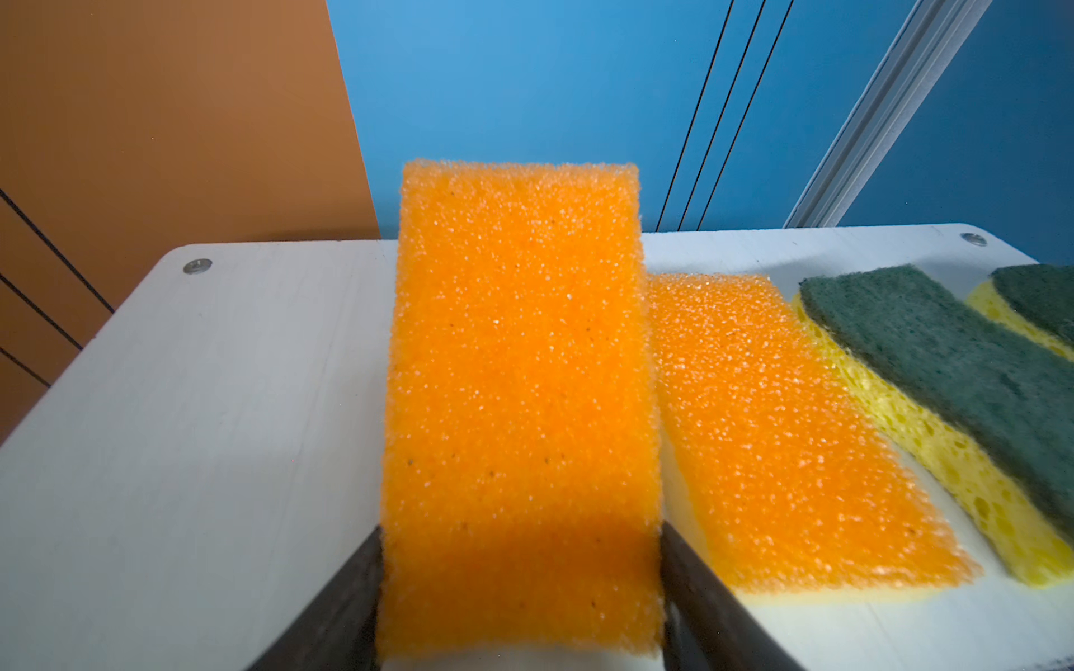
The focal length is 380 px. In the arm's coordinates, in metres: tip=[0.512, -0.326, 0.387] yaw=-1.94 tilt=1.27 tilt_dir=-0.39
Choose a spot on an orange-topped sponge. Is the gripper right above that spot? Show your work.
Orange-topped sponge: pixel (516, 377)
Going straight down, the gripper lands at: (520, 547)
Offset right in the image ≈ -0.002 m
Offset up in the image ≈ 0.026 m
Image right, in the arm's axes = (cos(yaw), sin(yaw)) = (cos(-1.94), sin(-1.94)) = (-0.361, -0.933)
Image up, in the arm's axes = (-sin(yaw), cos(yaw)) = (0.933, -0.361)
Move = offset right · image right + offset up · image up = -0.002 · (-0.361, -0.933) + 0.026 · (0.933, -0.361) = (0.025, -0.008) m
Target = tip + move = (0.512, -0.326) + (0.025, -0.008) = (0.537, -0.334) m
Length of the move = √(0.025² + (-0.008)²) = 0.026 m
Lined up (within 0.02 m)? 0.026 ≥ 0.02, so no
